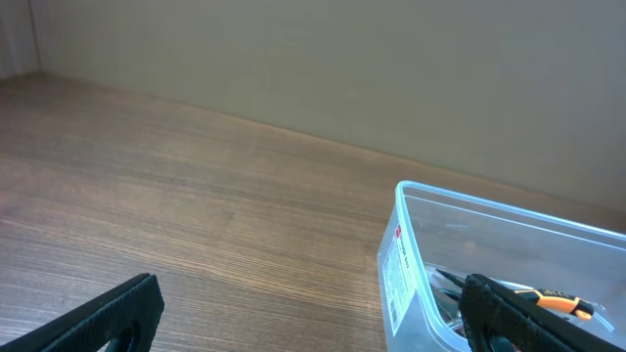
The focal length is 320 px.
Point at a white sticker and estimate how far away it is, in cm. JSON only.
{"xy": [401, 285], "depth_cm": 25.3}
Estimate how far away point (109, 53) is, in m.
0.581
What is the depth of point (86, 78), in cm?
60.7
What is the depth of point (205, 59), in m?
0.570
